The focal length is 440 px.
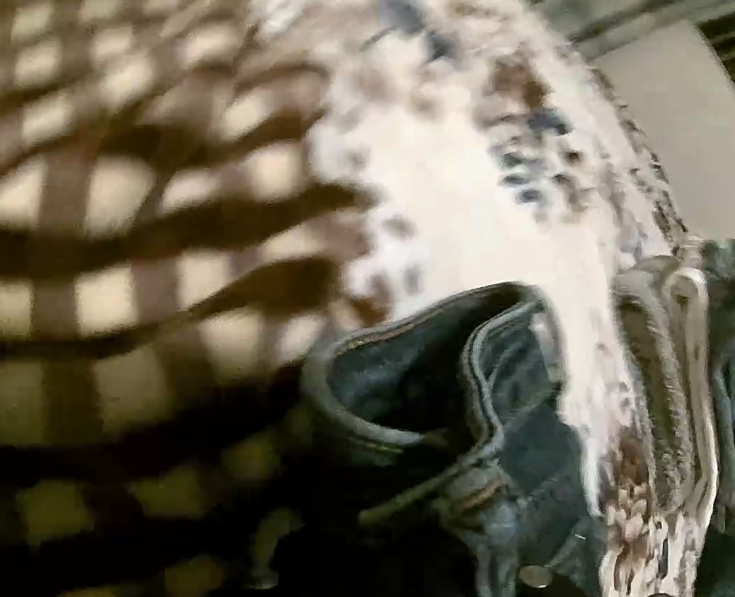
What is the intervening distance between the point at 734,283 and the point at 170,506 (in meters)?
0.37

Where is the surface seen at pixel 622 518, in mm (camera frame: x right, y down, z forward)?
(200, 166, 262)

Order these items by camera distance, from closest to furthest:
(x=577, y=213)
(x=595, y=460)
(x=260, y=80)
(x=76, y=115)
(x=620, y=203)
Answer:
(x=76, y=115) < (x=260, y=80) < (x=595, y=460) < (x=577, y=213) < (x=620, y=203)

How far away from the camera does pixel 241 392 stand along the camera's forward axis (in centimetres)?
10.5

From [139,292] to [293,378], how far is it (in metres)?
0.05

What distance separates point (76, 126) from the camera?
0.296 feet

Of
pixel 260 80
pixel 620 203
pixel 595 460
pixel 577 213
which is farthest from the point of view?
pixel 620 203

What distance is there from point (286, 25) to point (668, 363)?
14.56 inches

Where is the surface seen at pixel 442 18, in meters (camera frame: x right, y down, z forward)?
(0.053, -0.227, 0.288)

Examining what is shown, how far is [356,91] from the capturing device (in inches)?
7.06

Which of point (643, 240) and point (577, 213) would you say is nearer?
point (577, 213)

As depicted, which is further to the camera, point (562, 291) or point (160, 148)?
point (562, 291)

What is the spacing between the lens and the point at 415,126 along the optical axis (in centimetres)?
20.4

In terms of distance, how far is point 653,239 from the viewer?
56.8 centimetres

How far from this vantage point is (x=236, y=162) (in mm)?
123

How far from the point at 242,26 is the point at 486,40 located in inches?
10.95

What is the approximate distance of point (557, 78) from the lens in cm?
47.6

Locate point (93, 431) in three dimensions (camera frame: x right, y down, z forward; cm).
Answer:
(-6.2, 2.6, 7.9)

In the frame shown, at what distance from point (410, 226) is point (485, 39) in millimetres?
277

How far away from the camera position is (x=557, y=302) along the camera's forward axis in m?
0.25

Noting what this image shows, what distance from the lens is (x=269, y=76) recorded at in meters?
0.14

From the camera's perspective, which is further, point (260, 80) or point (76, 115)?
point (260, 80)

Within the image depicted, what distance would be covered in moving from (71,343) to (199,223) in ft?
0.15
